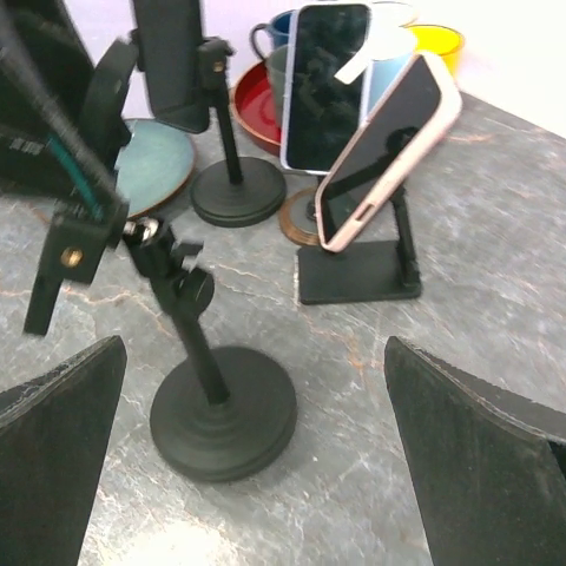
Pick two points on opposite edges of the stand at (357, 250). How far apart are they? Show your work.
True size ≈ 11.0 cm
Edge pixels: (299, 260), (412, 241)
Size in the image = sqrt((412 - 299)^2 + (260 - 241)^2) = 115 px
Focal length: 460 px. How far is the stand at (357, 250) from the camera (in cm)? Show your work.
Depth = focal length * true size / size in the image = 460 * 11.0 / 115 = 44.0 cm
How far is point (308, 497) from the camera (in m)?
0.33
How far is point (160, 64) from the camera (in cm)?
39.9
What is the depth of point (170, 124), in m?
0.43
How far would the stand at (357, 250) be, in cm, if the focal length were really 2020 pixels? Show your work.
Depth = focal length * true size / size in the image = 2020 * 11.0 / 115 = 193.2 cm
